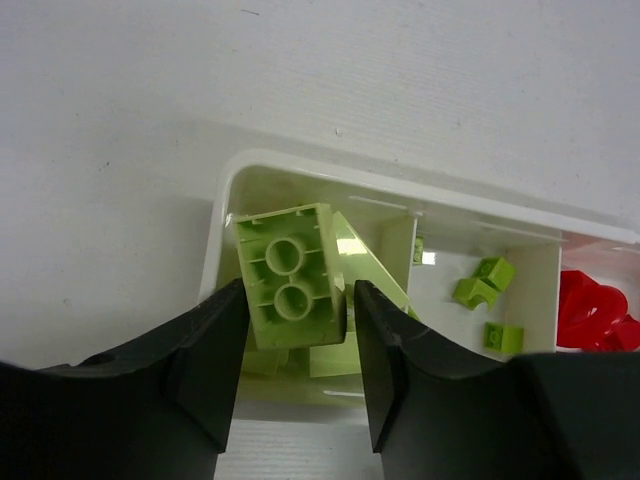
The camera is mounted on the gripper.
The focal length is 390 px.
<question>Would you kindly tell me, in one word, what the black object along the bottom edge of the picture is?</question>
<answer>Gripper</answer>
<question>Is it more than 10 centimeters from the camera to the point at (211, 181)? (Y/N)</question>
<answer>Y</answer>
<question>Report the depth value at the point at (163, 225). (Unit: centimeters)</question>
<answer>19.4 centimeters</answer>
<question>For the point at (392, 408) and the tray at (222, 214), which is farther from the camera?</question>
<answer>the tray at (222, 214)</answer>
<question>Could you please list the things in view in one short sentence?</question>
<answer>A black two-fingered gripper, green toy bricks and some red pieces in a white compartmented tray, and a white tabletop are in view.</answer>
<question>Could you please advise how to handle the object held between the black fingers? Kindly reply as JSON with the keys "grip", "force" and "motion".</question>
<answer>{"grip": "pinch it by opposite sides", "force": "gentle but firm", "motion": "lift it straight up, clear of the container walls"}</answer>
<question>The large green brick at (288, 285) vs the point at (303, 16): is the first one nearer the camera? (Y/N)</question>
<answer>Y</answer>
